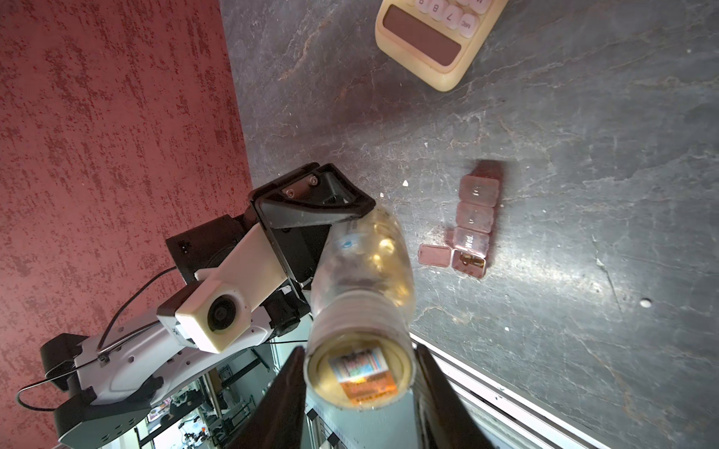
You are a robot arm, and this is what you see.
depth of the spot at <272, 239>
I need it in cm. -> I'd estimate 19.6 cm.
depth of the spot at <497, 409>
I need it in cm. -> I'd estimate 35.4 cm.
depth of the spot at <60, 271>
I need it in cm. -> I'd estimate 52.1 cm.
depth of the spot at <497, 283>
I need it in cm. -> I'd estimate 30.9 cm.
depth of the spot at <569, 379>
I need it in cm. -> I'd estimate 28.2 cm.
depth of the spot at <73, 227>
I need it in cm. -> I'd estimate 52.4 cm.
